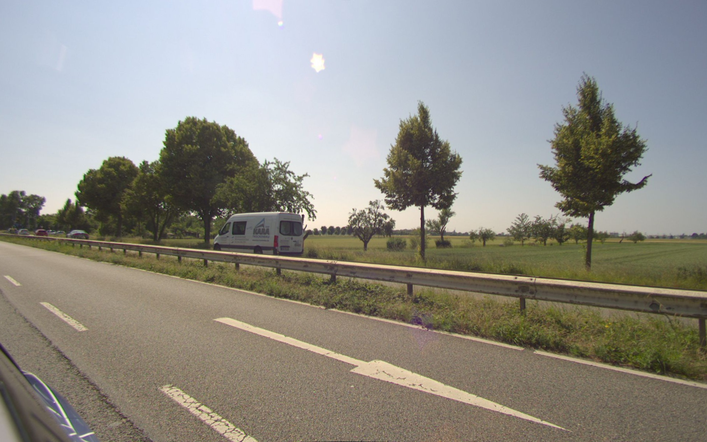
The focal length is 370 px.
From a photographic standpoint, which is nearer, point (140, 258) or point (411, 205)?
point (140, 258)

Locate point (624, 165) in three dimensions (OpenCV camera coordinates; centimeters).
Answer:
(1311, -250, 1743)

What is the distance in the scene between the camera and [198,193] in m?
36.5

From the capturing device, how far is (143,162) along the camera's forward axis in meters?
40.2

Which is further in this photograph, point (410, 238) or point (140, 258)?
point (410, 238)

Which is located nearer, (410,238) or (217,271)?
(217,271)

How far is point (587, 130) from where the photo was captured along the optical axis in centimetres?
1732

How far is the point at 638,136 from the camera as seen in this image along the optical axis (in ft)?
55.3

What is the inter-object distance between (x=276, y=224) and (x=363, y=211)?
87.5 ft

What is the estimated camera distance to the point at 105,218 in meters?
77.1

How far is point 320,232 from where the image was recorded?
18977mm

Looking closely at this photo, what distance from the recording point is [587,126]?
1749 centimetres

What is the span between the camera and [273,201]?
29915 mm

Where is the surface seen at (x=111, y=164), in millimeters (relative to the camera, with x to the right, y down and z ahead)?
(-43858, -9982, 68046)

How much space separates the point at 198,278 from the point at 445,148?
17.5 m

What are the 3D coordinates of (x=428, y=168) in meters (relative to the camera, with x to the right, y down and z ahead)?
(5.26, -3.25, 23.88)

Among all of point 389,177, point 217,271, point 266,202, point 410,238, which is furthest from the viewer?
point 410,238

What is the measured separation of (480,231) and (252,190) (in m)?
49.4

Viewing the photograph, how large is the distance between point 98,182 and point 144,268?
66730 millimetres

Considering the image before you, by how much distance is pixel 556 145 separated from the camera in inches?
710

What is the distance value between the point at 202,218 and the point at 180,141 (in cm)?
852

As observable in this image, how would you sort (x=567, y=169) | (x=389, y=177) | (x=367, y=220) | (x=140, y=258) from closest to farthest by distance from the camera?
(x=140, y=258), (x=567, y=169), (x=389, y=177), (x=367, y=220)

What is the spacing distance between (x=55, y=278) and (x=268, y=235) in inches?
371
